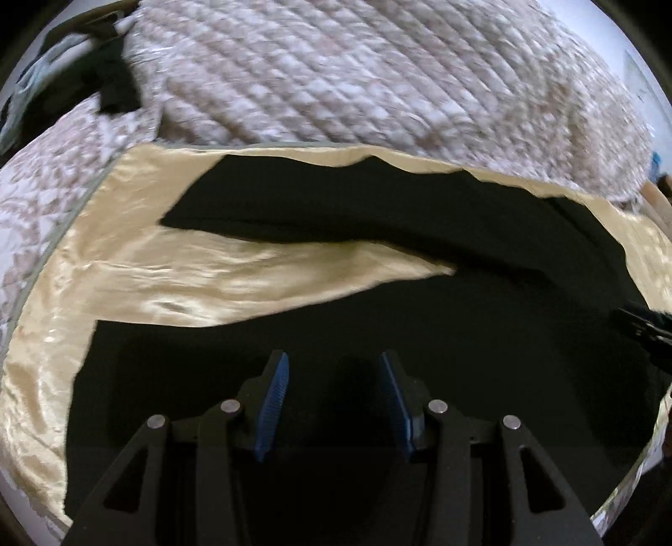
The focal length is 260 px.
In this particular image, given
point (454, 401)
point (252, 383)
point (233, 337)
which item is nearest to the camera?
point (252, 383)

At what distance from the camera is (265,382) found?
89mm

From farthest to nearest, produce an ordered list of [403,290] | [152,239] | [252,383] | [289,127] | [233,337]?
[289,127] > [152,239] > [403,290] > [233,337] > [252,383]

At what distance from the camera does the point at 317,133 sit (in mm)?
344

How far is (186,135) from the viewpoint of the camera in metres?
0.316

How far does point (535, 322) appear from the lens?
0.140 m

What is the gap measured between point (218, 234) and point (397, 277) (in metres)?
0.154

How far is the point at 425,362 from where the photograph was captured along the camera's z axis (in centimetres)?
13.1

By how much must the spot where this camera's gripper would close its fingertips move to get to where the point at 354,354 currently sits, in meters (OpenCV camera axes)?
(0.013, 0.001, 0.005)

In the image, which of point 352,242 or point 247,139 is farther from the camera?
point 247,139

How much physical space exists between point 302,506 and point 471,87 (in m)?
0.516

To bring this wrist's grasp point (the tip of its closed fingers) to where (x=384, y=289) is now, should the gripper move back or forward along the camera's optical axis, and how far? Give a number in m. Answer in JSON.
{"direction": "forward", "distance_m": 0.035}

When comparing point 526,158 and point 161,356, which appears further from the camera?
point 526,158

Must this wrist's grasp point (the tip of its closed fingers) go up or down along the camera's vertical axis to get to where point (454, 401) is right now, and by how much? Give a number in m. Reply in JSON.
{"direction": "down", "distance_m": 0.024}

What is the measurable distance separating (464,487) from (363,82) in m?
0.439

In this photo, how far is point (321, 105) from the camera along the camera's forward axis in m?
0.312

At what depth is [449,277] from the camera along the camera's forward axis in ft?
0.562

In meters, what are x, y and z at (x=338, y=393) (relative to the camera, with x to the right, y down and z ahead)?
(0.004, 0.052, 0.121)

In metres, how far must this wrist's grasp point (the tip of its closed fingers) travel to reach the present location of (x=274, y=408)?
0.050

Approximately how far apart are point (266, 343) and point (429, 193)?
198mm

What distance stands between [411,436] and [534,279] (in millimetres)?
179

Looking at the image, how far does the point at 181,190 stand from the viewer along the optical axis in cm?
24.1

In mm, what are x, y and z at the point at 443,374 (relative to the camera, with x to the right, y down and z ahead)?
(61, 47, 126)

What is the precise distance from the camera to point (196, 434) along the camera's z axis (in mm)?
65

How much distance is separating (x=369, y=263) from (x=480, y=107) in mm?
363

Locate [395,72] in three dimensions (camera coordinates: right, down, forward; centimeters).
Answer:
(9.8, -33.5, 28.6)

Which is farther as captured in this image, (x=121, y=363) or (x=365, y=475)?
(x=121, y=363)
